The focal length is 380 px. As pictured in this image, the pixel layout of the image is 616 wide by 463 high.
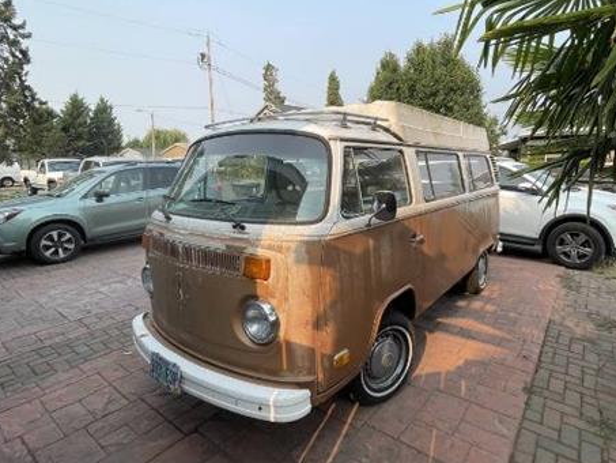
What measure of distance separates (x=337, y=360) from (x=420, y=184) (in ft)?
5.49

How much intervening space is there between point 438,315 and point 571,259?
367cm

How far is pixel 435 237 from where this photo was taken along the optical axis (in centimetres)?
338

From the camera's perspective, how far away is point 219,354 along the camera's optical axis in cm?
244

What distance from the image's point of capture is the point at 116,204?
7533 millimetres

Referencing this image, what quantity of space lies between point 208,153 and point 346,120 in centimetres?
110

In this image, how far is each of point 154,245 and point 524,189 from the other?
256 inches

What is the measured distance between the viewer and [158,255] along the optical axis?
2768mm

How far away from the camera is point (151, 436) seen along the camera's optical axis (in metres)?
2.78

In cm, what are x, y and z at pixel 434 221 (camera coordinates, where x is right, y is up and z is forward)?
(117, 10, 334)

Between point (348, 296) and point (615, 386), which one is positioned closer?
point (348, 296)

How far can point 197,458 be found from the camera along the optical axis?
8.43 ft

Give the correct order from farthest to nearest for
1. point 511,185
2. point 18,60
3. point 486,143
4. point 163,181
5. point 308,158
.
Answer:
point 18,60 → point 163,181 → point 511,185 → point 486,143 → point 308,158

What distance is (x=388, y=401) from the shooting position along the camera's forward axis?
3041 mm

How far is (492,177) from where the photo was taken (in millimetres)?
5340

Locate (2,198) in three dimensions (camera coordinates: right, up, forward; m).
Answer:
(-7.66, 0.89, 10.16)

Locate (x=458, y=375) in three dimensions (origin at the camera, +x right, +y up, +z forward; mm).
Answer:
(1368, -1278, 3335)

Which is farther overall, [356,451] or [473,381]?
[473,381]

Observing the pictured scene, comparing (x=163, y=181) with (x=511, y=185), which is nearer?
(x=511, y=185)

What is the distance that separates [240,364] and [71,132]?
152 ft

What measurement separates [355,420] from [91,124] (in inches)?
1913

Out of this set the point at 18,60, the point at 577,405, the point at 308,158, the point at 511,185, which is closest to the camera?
the point at 308,158

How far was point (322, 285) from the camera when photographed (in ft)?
7.11
